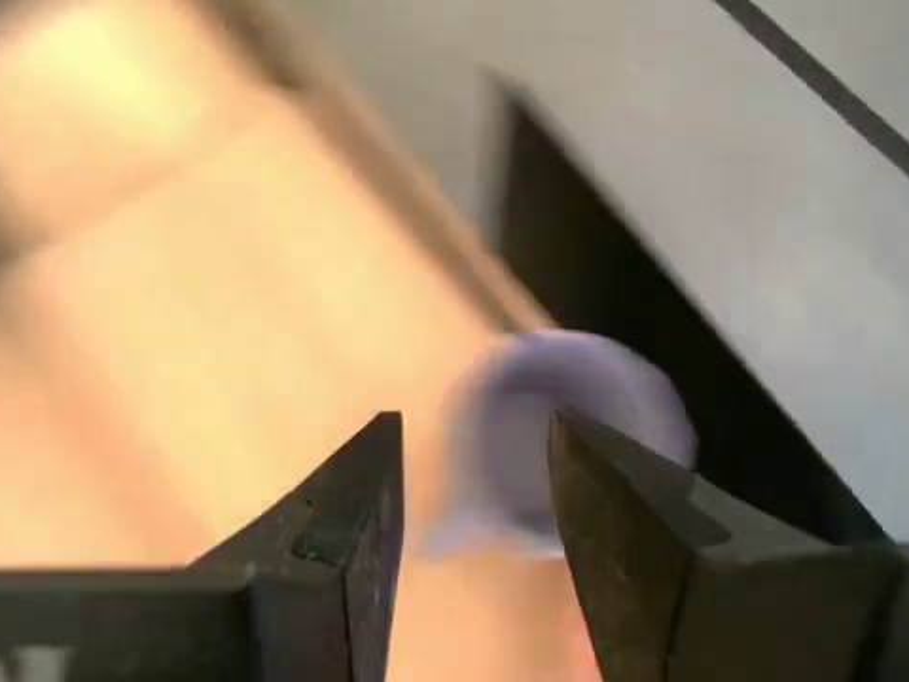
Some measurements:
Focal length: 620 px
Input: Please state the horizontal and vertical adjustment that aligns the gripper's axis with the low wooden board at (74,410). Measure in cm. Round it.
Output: Move 22 centimeters to the left and 12 centimeters down.
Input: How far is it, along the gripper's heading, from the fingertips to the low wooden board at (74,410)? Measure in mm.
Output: Roughly 242 millimeters.
